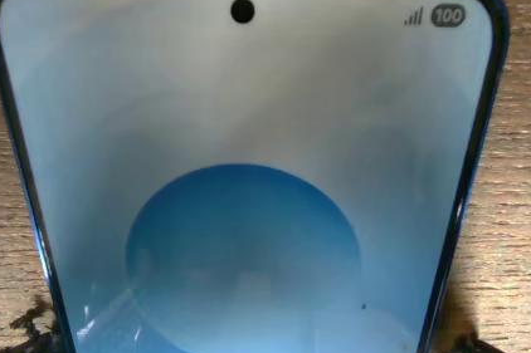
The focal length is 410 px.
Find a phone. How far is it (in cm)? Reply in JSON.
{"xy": [247, 123], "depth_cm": 6.6}
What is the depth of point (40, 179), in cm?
6.9
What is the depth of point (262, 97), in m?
0.064
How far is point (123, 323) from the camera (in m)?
0.081
